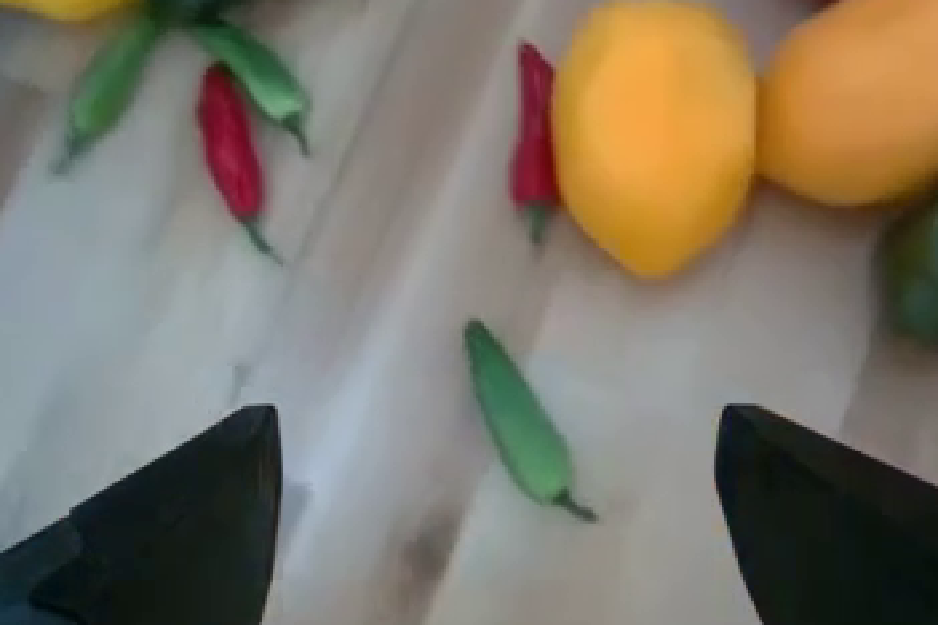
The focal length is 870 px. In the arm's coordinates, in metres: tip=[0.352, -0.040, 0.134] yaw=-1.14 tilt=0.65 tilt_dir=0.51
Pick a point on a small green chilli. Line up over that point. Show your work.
Small green chilli: at (522, 423)
Spot straight below the gripper: (488, 513)
Error right in the picture ~ 0.010 m
Error up in the picture ~ 0.023 m
Picture right, in the arm's axes = (cos(yaw), sin(yaw)) = (cos(-1.14), sin(-1.14)) = (0.418, -0.909)
Picture up, in the arm's axes = (-sin(yaw), cos(yaw)) = (0.909, 0.418)
Move = error right * picture right + error up * picture up = 0.010 * (0.418, -0.909) + 0.023 * (0.909, 0.418) = (0.025, 0.001) m
Goal = tip + move = (0.352, -0.040) + (0.025, 0.001) = (0.377, -0.039) m
Distance to move = sqrt(0.025**2 + 0.001**2) = 0.025 m
Lined up to begin with (within 0.02 m)? 0.025 >= 0.02, so no
